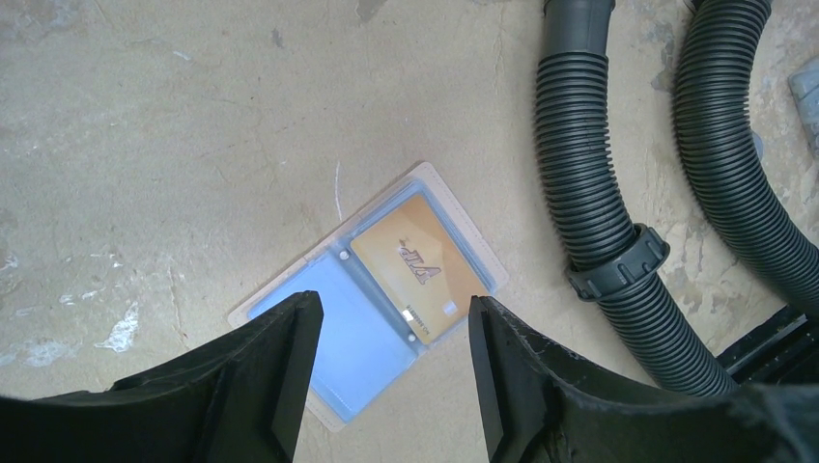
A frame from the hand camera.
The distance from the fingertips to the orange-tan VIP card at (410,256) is 12 centimetres.
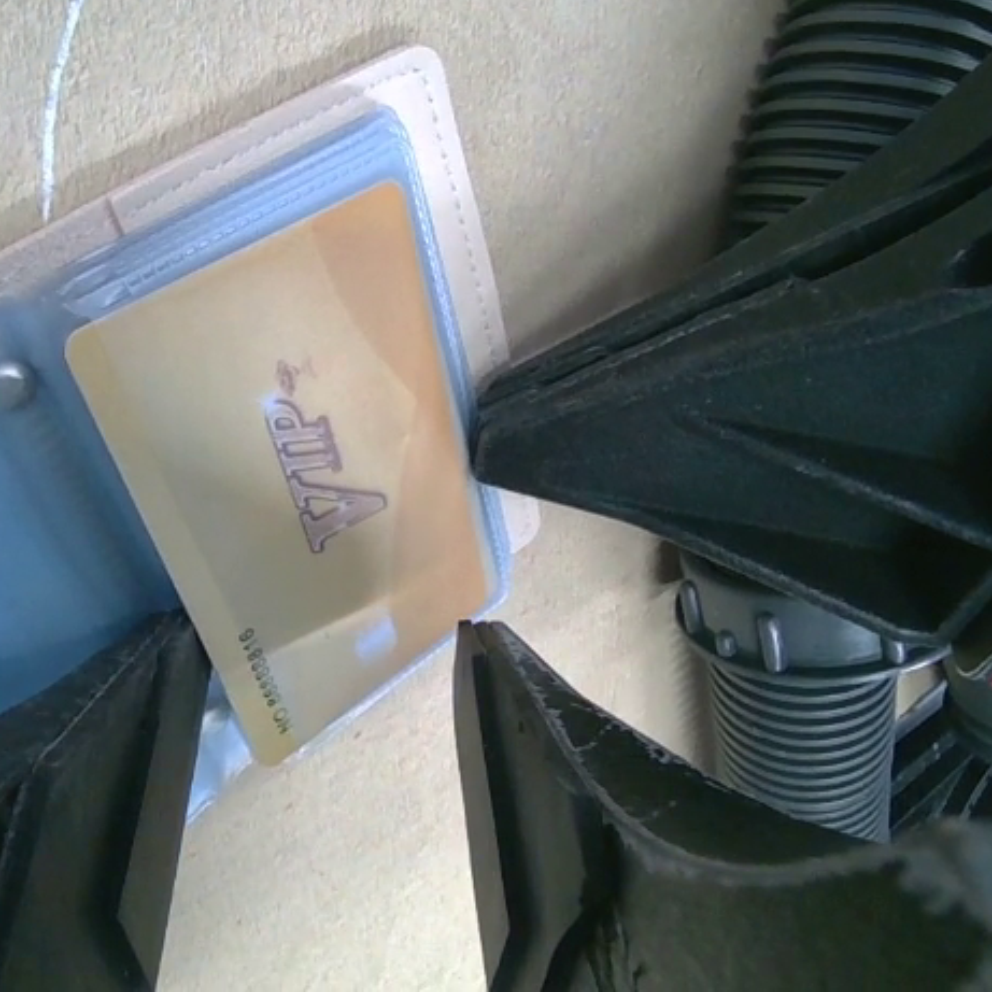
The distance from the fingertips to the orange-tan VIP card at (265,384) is 4 centimetres.
